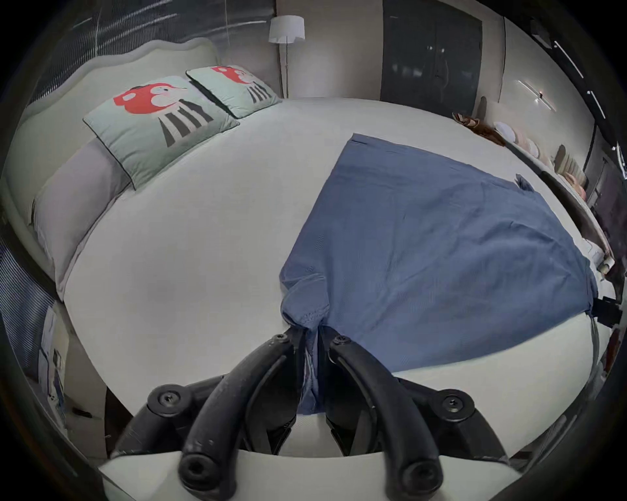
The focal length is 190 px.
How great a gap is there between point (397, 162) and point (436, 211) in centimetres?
12.0

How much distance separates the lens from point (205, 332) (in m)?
0.125

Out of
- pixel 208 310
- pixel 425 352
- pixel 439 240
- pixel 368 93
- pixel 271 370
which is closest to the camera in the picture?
pixel 271 370

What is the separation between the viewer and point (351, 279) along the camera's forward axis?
0.150 m

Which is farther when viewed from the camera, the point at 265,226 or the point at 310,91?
the point at 310,91

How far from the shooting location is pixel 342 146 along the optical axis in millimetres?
315

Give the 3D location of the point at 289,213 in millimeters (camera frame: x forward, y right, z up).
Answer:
(203, -27, 41)

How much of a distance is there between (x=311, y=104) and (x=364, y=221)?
0.860 m

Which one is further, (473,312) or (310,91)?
(310,91)

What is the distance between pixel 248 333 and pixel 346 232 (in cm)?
12.8

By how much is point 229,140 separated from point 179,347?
485mm

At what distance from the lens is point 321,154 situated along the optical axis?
29.5cm

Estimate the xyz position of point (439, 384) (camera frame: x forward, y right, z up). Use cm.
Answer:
(9.4, 9.5, -10.2)

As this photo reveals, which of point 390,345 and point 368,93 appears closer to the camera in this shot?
point 390,345

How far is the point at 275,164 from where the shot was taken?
0.922ft

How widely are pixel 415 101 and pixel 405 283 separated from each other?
2.995m

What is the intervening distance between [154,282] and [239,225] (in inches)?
4.70

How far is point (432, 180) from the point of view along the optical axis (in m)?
0.235

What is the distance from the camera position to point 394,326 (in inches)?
4.92

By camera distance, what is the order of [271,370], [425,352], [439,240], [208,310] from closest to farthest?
[271,370], [425,352], [208,310], [439,240]

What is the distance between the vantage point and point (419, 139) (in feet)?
1.205

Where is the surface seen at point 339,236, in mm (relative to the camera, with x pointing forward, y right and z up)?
(177, 24, 13)

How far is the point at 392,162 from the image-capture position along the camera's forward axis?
0.870 ft
